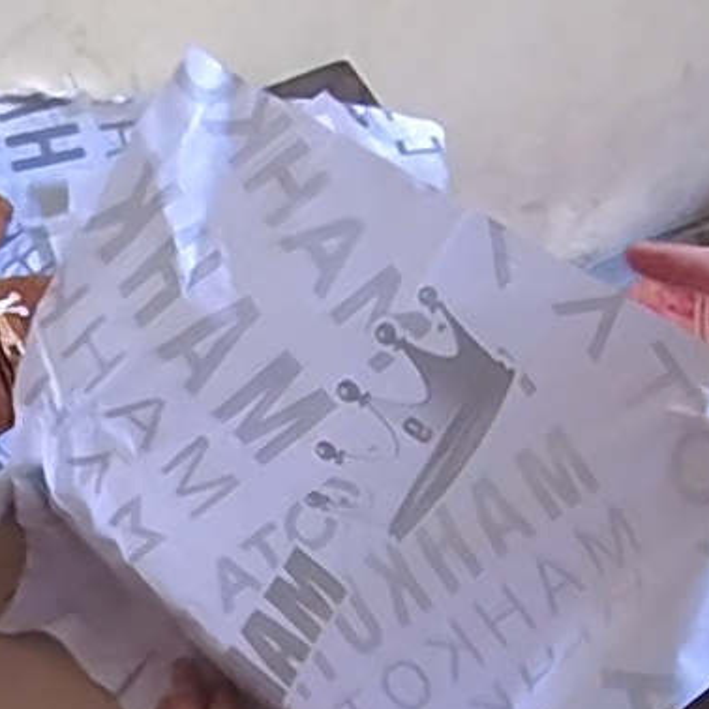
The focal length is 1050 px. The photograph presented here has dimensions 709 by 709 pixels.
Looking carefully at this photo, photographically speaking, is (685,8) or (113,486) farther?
(685,8)

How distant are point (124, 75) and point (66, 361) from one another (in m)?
0.294

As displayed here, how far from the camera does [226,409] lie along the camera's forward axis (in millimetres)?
422

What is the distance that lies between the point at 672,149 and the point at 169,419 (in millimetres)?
726

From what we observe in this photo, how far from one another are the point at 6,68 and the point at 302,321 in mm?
335

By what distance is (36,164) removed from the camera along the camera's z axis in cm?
69.0

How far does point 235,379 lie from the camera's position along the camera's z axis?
1.358 ft

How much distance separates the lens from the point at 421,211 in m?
0.395

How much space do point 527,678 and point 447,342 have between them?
0.127 metres

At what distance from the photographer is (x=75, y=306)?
1.447 ft

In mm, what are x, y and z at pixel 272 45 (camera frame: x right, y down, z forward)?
(-51, -191, 707)

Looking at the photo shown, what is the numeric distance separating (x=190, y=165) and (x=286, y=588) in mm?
170

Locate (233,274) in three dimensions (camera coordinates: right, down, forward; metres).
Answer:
(-0.046, -0.028, 0.416)

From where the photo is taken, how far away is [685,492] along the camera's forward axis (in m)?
0.340

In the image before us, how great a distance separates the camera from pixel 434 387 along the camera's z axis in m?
0.392

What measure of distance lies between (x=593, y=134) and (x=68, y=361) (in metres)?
0.640

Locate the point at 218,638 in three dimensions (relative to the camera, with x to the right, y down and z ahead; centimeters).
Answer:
(-5.6, 11.8, 42.3)

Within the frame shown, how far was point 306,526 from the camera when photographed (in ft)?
1.362

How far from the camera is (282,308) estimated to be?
40.6cm
